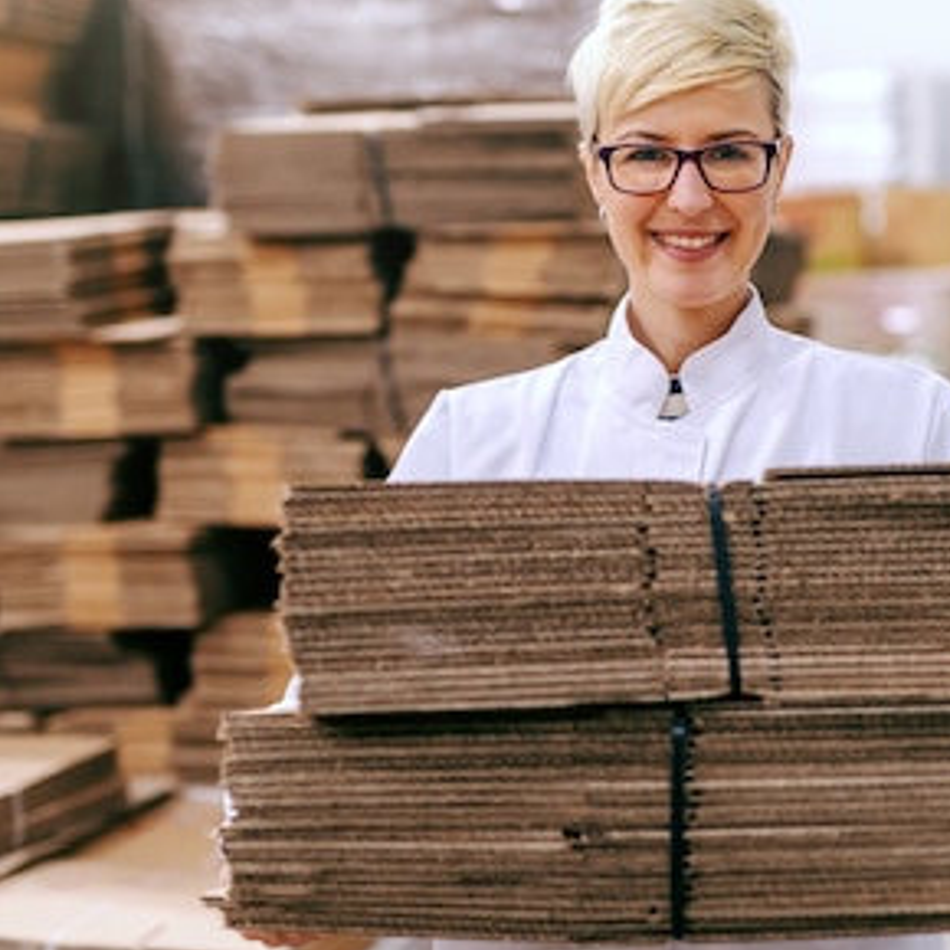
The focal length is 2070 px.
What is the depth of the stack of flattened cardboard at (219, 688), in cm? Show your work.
Opposite edges: (258, 611), (203, 784)
Actual size ≈ 40.5 cm
Size in the image = √((258 − 203)² + (784 − 611)²) = 182 px
Depth = focal length × actual size ÷ size in the image = 2070 × 40.5 ÷ 182 = 460.6 cm
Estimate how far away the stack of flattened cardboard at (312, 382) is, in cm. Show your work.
Opposite edges: (224, 387), (390, 387)
Actual size ≈ 36.5 cm
Size in the image = 390 − 224 = 166 px
Depth = focal length × actual size ÷ size in the image = 2070 × 36.5 ÷ 166 = 455.2 cm
